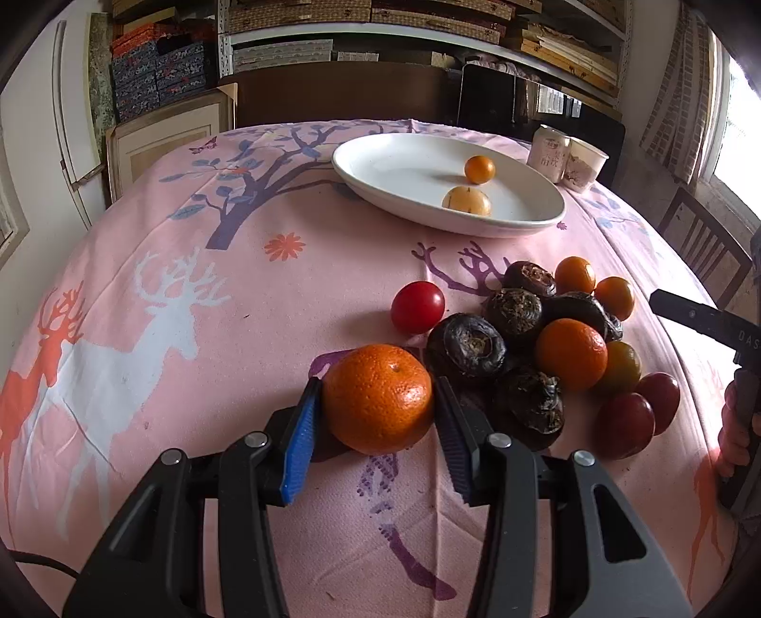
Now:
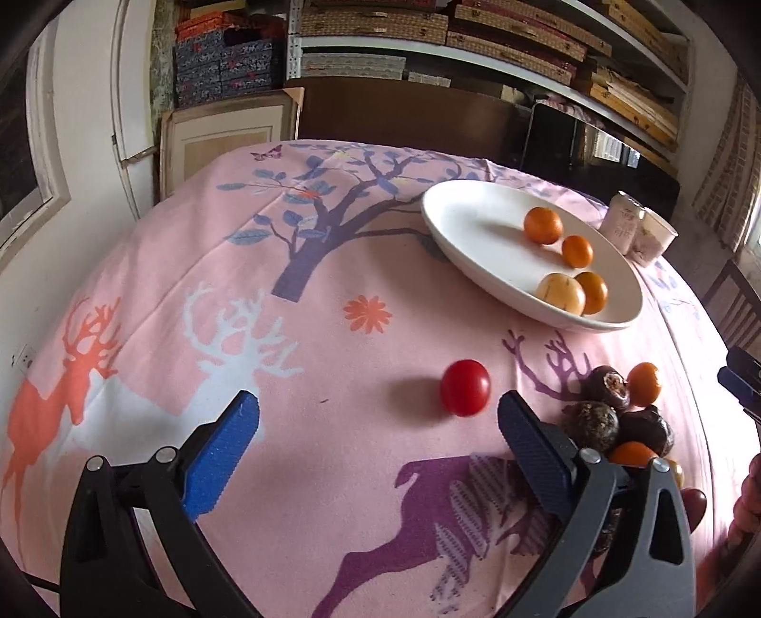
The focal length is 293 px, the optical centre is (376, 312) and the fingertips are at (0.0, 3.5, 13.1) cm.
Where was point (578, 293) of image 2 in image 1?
[482, 198]
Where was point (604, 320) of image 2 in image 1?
[515, 219]
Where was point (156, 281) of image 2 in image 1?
[112, 260]
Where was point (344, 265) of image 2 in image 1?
[265, 216]
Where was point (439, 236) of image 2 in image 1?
[348, 177]
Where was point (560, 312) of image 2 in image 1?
[465, 214]
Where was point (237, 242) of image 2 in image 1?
[177, 218]
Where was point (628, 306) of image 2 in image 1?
[546, 210]
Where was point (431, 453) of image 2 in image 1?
[343, 346]
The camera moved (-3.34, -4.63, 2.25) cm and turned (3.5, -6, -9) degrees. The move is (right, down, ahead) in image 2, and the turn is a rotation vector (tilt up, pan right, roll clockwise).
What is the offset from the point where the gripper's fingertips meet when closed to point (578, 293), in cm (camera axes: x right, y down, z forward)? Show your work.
Same point in image 1: (482, 198)
Lens distortion: too large to triangulate
Estimated depth ~ 17.8 cm
Right of the camera ~ 14.8 cm
Down from the camera ~ -1.4 cm
From the fingertips = (right, down, depth) - fingertips = (14.8, -1.4, 17.8) - (0.0, 3.5, 13.1) = (14.8, -4.9, 4.7) cm
Between the fingers? no
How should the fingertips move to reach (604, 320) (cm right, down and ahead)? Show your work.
Same point in image 1: (515, 219)
Lens distortion: too large to triangulate
Estimated depth ~ 20.8 cm
Right of the camera ~ 20.8 cm
Down from the camera ~ 0.7 cm
From the fingertips = (right, down, depth) - fingertips = (20.8, 0.7, 20.8) - (0.0, 3.5, 13.1) = (20.8, -2.8, 7.7) cm
Between the fingers? no
